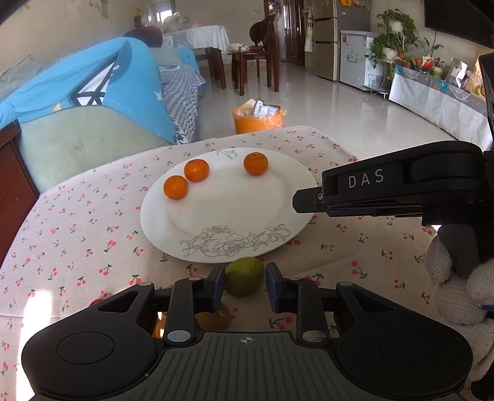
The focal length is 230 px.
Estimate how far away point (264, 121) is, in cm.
74.3
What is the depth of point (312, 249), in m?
0.207
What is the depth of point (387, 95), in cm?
189.9
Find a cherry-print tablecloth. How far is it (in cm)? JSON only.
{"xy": [77, 234], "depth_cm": 24.3}
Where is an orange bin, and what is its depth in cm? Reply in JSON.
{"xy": [258, 121], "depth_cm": 74.1}
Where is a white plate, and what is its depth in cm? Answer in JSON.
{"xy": [234, 212], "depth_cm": 24.9}
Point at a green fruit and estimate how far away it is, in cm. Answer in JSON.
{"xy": [244, 279], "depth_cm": 14.0}
